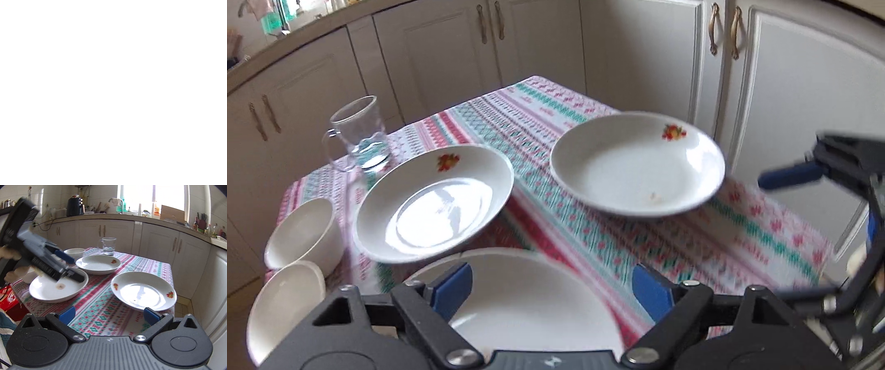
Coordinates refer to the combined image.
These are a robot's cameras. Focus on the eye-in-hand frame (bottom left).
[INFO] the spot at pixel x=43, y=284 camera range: 29.1 cm
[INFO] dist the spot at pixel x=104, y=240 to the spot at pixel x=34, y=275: 38.6 cm
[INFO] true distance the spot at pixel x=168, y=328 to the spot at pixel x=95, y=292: 23.5 cm
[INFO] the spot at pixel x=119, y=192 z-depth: 120.0 cm
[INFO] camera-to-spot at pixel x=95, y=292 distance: 29.1 cm
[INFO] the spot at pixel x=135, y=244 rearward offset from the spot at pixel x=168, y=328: 95.8 cm
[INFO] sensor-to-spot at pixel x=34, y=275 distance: 28.6 cm
